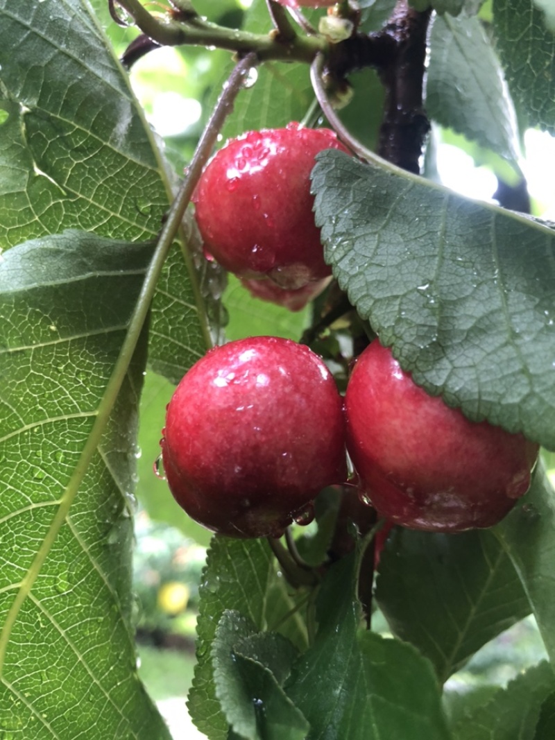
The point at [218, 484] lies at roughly 128 millimetres from the camera.
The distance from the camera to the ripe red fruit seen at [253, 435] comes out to 126 millimetres.
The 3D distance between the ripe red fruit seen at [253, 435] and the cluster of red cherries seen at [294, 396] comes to 7 millimetres.
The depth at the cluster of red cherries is 127 millimetres.
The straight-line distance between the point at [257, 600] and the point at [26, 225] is 62 millimetres.
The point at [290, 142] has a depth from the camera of 143 millimetres.
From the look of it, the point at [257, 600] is 155 millimetres from the camera.
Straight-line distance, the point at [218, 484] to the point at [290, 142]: 46 millimetres.
